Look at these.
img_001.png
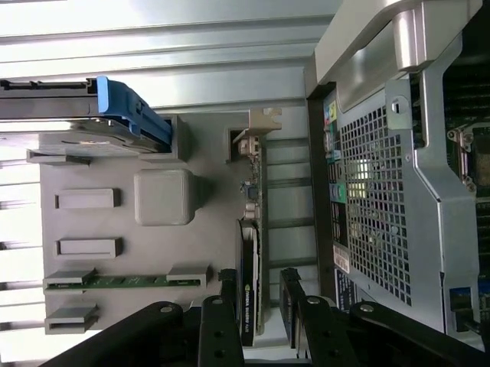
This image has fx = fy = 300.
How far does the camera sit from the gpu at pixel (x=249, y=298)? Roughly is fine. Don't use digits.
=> two hundred eighteen millimetres
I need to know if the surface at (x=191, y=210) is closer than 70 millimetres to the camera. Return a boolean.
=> false
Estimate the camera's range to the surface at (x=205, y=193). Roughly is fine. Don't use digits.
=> two hundred ninety-two millimetres
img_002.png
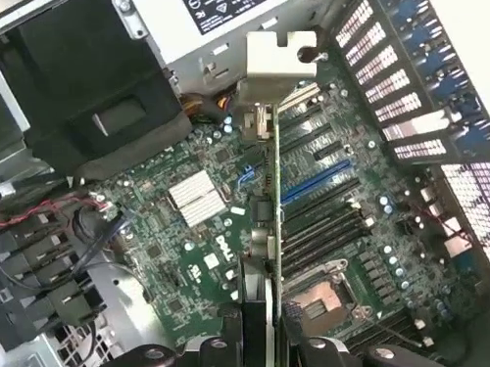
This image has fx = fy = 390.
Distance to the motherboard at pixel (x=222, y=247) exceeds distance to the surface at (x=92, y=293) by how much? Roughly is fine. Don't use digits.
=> fifty-nine millimetres
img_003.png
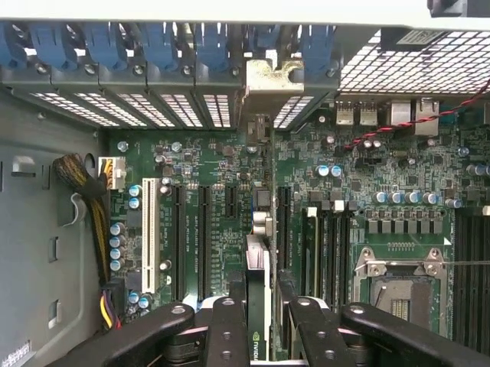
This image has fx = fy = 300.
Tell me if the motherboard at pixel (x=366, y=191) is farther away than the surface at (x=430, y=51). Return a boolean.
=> true
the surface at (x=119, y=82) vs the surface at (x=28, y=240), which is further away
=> the surface at (x=28, y=240)
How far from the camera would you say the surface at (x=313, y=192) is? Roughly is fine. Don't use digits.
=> two hundred thirty-four millimetres
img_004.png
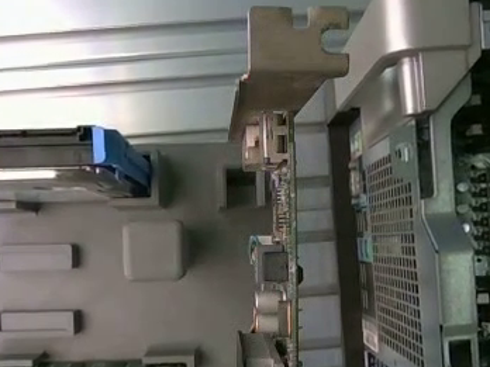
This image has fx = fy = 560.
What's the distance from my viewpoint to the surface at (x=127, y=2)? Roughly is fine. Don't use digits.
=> four hundred twenty-four millimetres
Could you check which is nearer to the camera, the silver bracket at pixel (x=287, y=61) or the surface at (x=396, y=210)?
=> the silver bracket at pixel (x=287, y=61)
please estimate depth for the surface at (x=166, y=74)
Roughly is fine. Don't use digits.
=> four hundred nineteen millimetres
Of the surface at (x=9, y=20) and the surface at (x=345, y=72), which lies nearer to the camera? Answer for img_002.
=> the surface at (x=9, y=20)
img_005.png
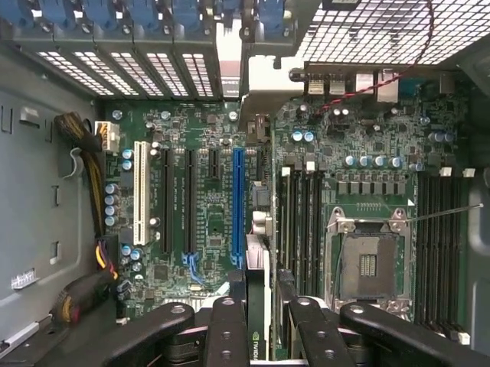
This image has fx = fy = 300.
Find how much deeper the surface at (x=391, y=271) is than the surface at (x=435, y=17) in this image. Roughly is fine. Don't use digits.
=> one hundred two millimetres
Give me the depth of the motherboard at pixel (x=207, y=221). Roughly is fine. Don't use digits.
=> two hundred sixty-two millimetres
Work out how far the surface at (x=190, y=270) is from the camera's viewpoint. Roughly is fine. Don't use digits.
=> two hundred forty-five millimetres
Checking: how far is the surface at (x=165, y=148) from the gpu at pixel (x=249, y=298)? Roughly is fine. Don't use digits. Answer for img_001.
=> one hundred thirty-seven millimetres
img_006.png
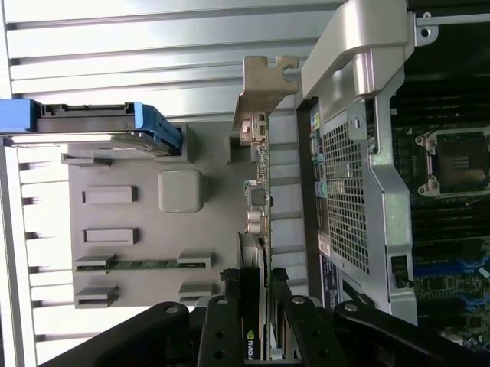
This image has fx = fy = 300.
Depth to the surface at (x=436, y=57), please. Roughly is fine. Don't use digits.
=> two hundred forty-nine millimetres
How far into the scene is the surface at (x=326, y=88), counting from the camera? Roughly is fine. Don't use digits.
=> two hundred eighty-four millimetres
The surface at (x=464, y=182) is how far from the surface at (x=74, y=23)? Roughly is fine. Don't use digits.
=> four hundred seventy-seven millimetres
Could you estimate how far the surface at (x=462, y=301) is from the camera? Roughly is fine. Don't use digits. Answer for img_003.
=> two hundred thirty-nine millimetres
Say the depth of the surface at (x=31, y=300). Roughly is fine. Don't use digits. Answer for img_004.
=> three hundred ninety-three millimetres
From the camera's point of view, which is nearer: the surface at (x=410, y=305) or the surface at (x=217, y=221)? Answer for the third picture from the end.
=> the surface at (x=410, y=305)
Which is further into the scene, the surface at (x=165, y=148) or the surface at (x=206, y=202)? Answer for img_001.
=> the surface at (x=206, y=202)
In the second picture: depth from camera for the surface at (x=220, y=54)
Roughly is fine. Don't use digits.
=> two hundred eighty-two millimetres
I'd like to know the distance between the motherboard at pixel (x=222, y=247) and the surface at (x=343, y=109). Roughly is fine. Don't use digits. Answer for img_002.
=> one hundred eighty-six millimetres
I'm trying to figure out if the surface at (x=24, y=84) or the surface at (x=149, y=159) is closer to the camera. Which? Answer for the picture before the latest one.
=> the surface at (x=24, y=84)
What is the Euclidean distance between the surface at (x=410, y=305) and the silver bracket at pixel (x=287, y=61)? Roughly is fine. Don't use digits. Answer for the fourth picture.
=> one hundred ninety millimetres
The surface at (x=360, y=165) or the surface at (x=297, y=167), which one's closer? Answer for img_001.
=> the surface at (x=360, y=165)
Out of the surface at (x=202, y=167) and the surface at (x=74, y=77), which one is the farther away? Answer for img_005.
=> the surface at (x=202, y=167)
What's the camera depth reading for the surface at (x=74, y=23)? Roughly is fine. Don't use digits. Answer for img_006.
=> three hundred forty-three millimetres
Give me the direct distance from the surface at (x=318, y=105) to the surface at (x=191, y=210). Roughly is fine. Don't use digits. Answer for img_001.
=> one hundred seventy-seven millimetres
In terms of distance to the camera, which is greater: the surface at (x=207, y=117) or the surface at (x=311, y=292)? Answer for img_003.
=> the surface at (x=311, y=292)
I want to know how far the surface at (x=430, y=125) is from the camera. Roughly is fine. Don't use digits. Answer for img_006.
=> three hundred thirty millimetres
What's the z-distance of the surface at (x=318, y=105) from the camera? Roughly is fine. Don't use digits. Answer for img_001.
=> two hundred seventy-eight millimetres
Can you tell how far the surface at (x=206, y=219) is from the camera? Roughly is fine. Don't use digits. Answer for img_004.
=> four hundred two millimetres
